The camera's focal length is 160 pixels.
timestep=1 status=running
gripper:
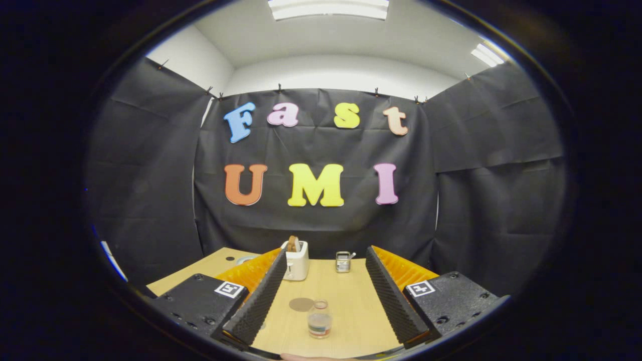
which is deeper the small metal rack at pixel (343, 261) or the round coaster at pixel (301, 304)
The small metal rack.

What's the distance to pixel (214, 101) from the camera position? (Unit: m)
1.05 metres.

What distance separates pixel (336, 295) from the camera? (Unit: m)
0.51 metres.

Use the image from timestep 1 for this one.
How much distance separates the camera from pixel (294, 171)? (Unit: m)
1.02 metres.

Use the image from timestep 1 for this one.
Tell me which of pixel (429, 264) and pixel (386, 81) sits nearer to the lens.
Pixel (429, 264).

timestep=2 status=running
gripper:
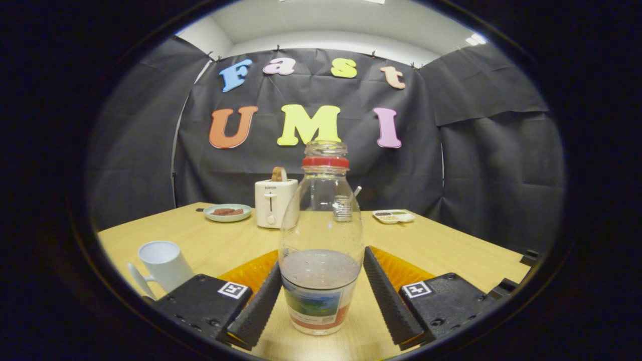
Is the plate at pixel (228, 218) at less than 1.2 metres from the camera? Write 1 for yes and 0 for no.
1

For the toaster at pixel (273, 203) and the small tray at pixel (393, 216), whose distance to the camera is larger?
The small tray.

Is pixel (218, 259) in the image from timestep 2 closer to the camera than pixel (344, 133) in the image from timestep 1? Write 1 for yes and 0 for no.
1

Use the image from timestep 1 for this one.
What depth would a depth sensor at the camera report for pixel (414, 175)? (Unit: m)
1.03 metres.

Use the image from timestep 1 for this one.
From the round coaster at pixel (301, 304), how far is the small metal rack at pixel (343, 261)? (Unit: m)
0.34 metres.

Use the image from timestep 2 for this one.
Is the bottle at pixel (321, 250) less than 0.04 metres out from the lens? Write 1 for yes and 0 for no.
0

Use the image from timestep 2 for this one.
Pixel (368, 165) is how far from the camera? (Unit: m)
0.85 metres.

